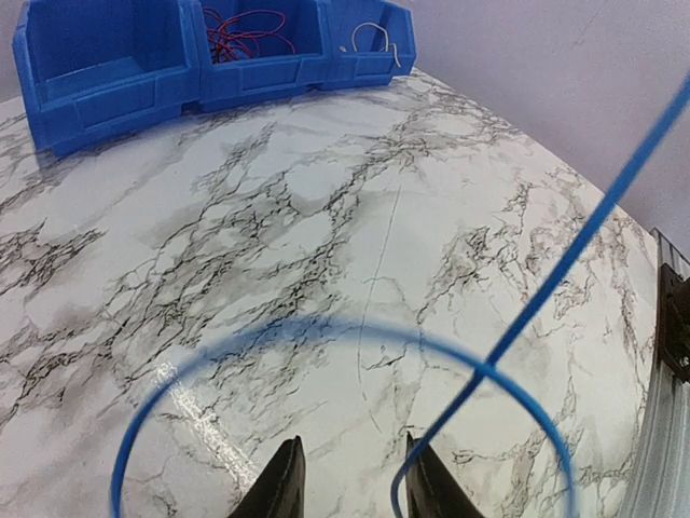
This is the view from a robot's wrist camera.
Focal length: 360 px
Q1. Check: the spot at pixel (x=615, y=469) nearer than 0.4 m to camera? Reply YES or NO.
A1. YES.

Q2. How far does the camera sit from the spot at pixel (x=473, y=86)? Roughly is fine.
A2. The camera is 0.57 m from the spot at pixel (x=473, y=86).

Q3. Tell me the distance between the camera and the spot at pixel (x=488, y=185). Roughly is fine.
A3. It's roughly 0.36 m from the lens.

Q4. Compare the depth of the spot at pixel (x=191, y=172) and the spot at pixel (x=350, y=48); which is closer to the camera?
A4. Closer: the spot at pixel (x=191, y=172)

Q5. Judge whether the spot at pixel (x=330, y=86) lies more than 0.3 m away from the camera. Reply YES or NO.
A5. YES.

Q6. I'd like the distance from the camera to the spot at pixel (x=657, y=207). Roughly is fine.
A6. It's about 0.45 m away.

